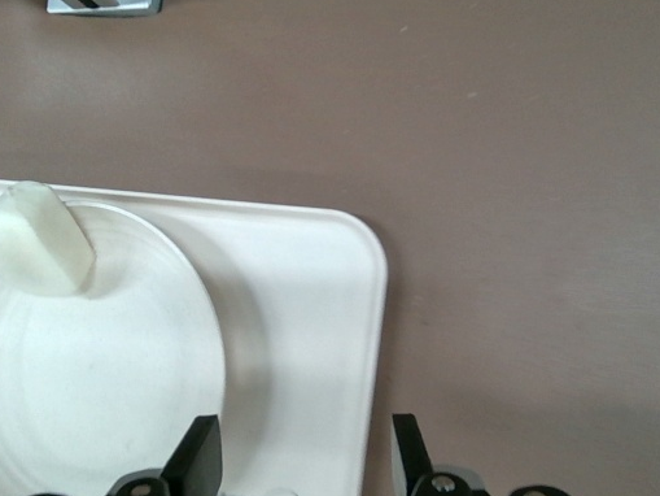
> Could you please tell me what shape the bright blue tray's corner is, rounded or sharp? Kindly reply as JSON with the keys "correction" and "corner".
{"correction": "The tray is white, not bright blue.", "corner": "rounded"}
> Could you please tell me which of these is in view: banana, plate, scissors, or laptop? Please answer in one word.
Plate
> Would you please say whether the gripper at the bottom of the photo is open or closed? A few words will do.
Open, with its fingers apart
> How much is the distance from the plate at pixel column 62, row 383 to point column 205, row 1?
Roughly 0.261 metres.
